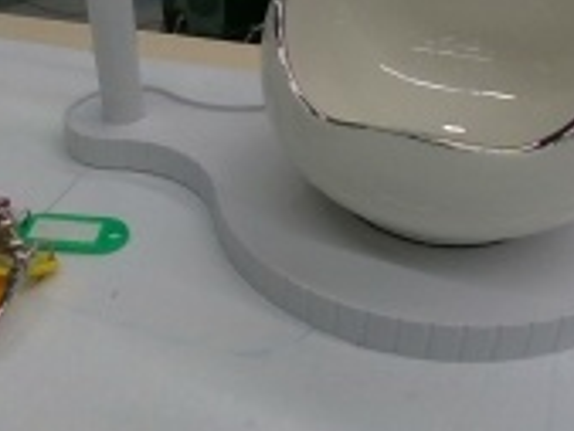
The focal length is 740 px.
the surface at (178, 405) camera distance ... 22 cm.
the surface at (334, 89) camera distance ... 29 cm.
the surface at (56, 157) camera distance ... 34 cm.
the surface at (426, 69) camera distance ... 31 cm.
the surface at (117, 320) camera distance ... 25 cm.
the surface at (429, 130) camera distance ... 30 cm.
